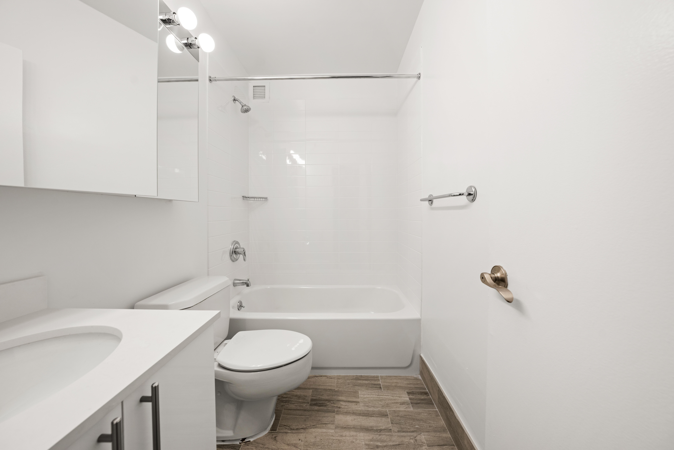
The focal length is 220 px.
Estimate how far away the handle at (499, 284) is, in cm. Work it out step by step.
Edges: (480, 274), (513, 299)
Actual span ~ 11.5 cm
Span in the image = sqrt((513 - 480)**2 + (299 - 274)**2) = 41 px
Distance from the camera = focal length * actual span / span in the image = 220 * 11.5 / 41 = 61.7 cm
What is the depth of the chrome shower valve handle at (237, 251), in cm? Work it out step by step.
Edges: (235, 240), (235, 261)
Actual span ~ 18.6 cm
Span in the image = 261 - 240 = 21 px
Distance from the camera = focal length * actual span / span in the image = 220 * 18.6 / 21 = 194.9 cm
